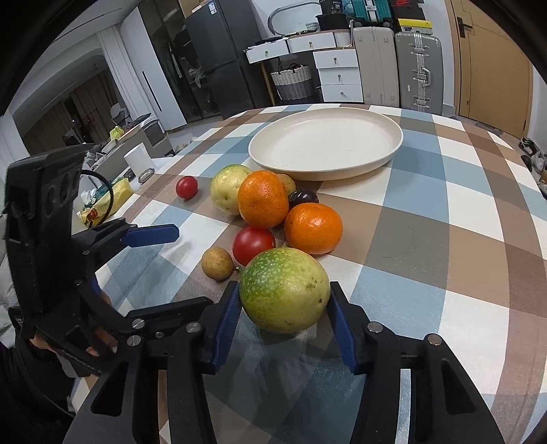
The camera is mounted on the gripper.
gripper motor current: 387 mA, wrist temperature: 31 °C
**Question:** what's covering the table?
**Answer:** a striped or checked cloth

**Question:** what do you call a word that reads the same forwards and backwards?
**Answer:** it's called a palindrome.

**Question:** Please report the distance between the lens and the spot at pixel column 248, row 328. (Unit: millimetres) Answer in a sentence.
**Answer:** The spot at pixel column 248, row 328 lies at roughly 135mm from the camera.

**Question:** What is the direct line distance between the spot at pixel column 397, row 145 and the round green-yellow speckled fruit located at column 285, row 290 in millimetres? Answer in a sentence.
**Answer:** As the crow flies, the spot at pixel column 397, row 145 to the round green-yellow speckled fruit located at column 285, row 290 is 214mm.

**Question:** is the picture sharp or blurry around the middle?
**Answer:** it's fairly sharp and well lit around the middle.

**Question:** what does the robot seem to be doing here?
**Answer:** picking up a piece of fruit

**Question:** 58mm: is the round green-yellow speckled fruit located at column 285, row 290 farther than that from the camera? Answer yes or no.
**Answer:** yes

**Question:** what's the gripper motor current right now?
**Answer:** the gripper motor current is 387 mA.

